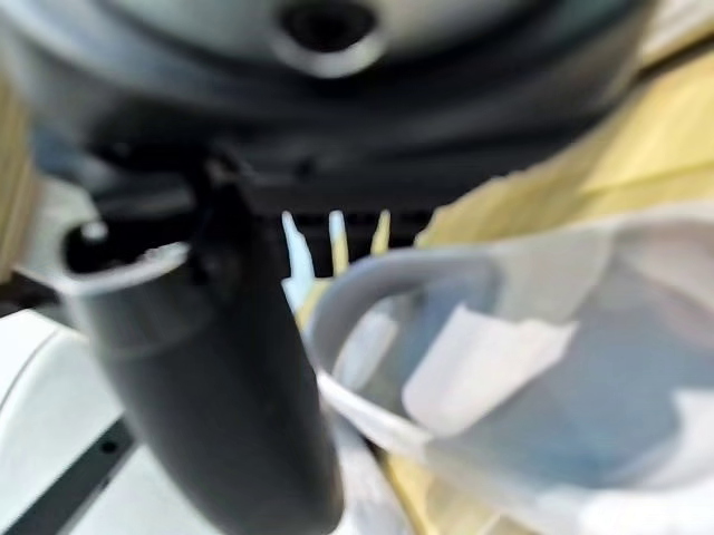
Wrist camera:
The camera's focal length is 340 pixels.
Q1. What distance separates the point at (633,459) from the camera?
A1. About 8.6cm.

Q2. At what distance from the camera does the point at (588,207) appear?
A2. About 13.8cm.

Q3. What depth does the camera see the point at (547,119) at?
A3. About 4.9cm.

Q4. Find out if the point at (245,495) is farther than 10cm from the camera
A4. No.

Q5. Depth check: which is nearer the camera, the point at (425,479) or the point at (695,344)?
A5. The point at (695,344).

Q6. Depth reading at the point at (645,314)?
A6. About 9.8cm.

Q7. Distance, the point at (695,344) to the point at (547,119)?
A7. About 8.1cm.

